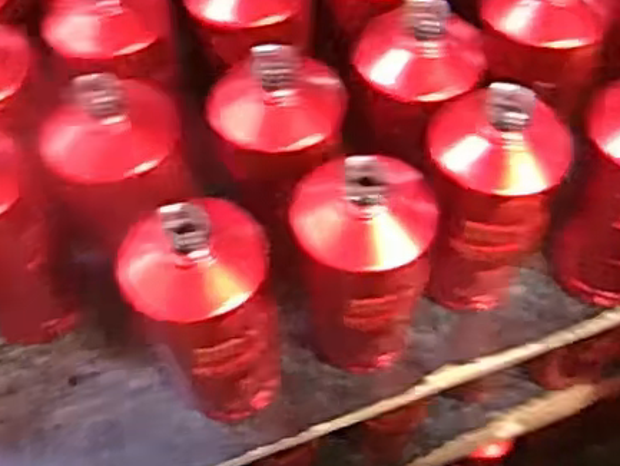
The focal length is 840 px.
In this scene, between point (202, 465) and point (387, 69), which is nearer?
point (387, 69)

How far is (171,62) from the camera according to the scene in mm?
619

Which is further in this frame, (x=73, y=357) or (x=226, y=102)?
(x=73, y=357)

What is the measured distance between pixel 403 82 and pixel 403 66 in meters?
0.012

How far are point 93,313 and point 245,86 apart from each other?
0.801ft

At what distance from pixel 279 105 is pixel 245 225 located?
0.292 ft

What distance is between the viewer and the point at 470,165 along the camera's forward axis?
1.676 feet

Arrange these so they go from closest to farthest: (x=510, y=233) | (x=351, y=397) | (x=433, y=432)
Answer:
(x=510, y=233) → (x=351, y=397) → (x=433, y=432)

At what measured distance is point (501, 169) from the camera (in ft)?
1.753

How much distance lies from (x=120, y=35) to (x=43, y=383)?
0.886ft

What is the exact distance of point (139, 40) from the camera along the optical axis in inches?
23.48

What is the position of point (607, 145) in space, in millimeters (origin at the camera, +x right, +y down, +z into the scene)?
(187, -55, 527)

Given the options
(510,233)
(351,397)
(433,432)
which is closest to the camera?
(510,233)

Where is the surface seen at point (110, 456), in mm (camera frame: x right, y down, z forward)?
(-148, 165, 629)

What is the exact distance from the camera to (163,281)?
50.0 centimetres

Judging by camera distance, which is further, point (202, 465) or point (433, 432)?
point (433, 432)

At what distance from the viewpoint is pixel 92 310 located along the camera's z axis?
67.5cm

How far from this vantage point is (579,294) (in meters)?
0.650

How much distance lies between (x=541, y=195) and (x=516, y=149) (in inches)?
1.30

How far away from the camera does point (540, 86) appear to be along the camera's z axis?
0.596m

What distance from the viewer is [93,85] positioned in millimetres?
515

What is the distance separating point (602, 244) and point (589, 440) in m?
0.556

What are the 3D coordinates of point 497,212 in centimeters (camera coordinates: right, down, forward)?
(12.0, -1.3, 53.9)
